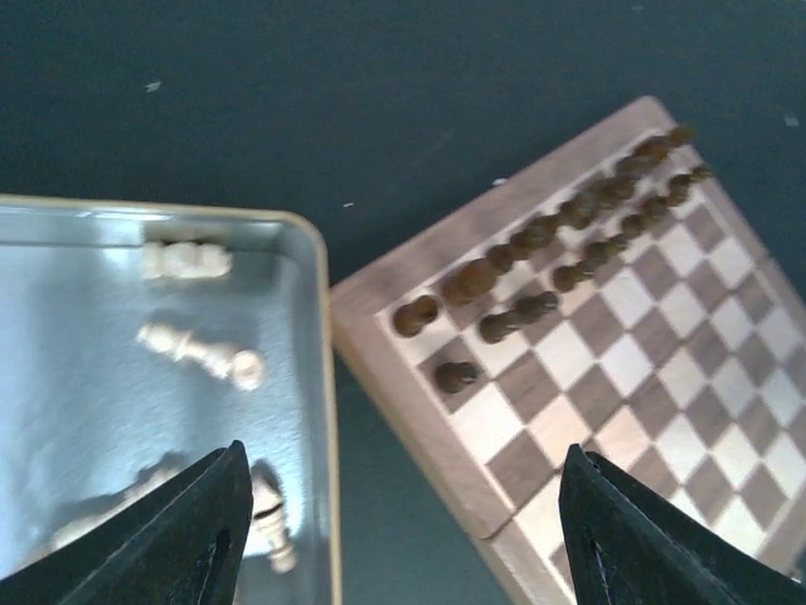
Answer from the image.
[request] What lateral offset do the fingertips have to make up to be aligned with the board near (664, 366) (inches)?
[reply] Right by 6.0 inches.
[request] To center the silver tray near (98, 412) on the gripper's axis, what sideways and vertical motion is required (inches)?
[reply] Left by 5.5 inches, down by 2.6 inches.
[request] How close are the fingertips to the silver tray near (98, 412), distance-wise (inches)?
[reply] Approximately 7.3 inches.
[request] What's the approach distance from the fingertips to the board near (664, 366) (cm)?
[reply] Approximately 18.1 centimetres.
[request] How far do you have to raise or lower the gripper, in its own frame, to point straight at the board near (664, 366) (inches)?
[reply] Down by 3.5 inches.
